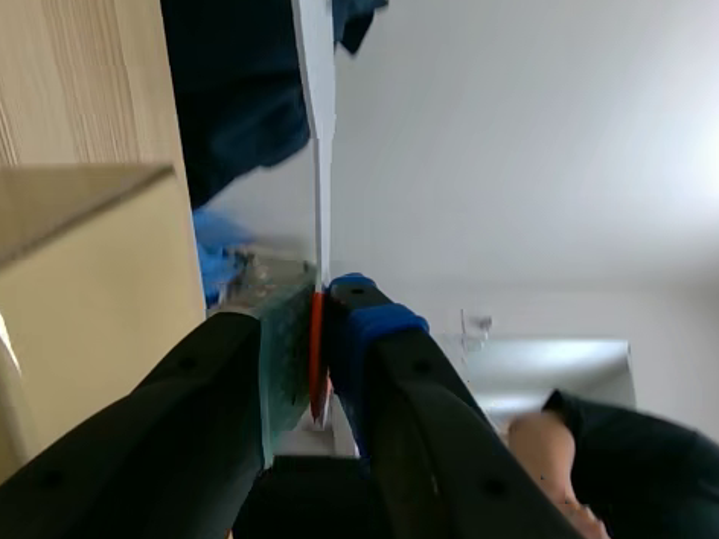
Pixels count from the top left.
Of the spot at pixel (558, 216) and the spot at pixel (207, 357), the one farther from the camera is the spot at pixel (558, 216).
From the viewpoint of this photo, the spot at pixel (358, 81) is 4 feet away.
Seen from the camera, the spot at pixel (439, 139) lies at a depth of 5 feet.
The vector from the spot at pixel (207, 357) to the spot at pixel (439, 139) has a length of 5 feet.
